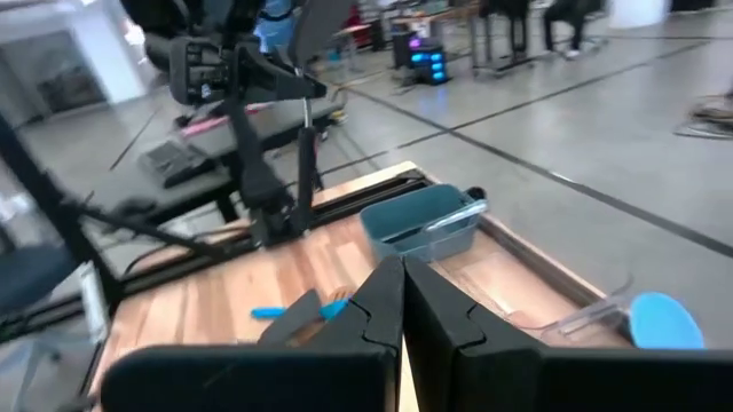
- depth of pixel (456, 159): 3.03 metres.
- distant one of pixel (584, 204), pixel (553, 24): Pixel (553, 24).
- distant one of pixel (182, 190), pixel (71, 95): Pixel (71, 95).
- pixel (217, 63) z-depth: 0.36 metres.
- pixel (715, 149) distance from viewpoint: 2.39 metres.
